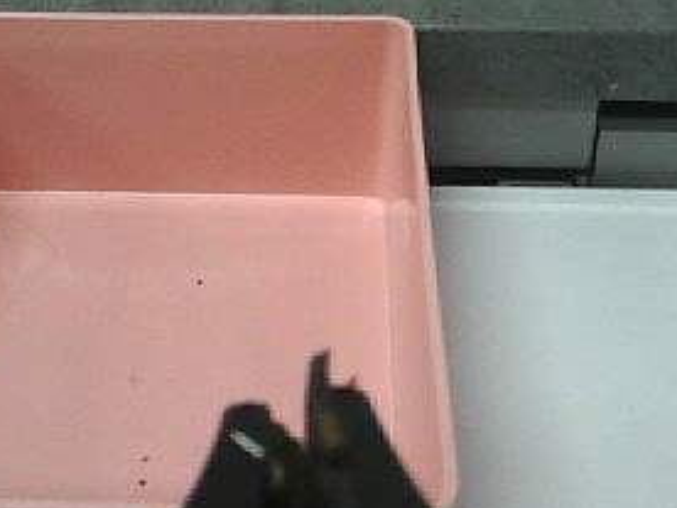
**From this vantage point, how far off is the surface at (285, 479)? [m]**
About 0.098 meters.

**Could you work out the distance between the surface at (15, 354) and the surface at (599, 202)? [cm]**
About 30.5 centimeters.

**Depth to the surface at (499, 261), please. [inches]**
About 23.3 inches.

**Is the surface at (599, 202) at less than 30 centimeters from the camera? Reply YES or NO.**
NO.

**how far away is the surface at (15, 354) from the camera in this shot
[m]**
About 0.524 meters.

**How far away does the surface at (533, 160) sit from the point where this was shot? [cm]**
About 65.3 centimeters.

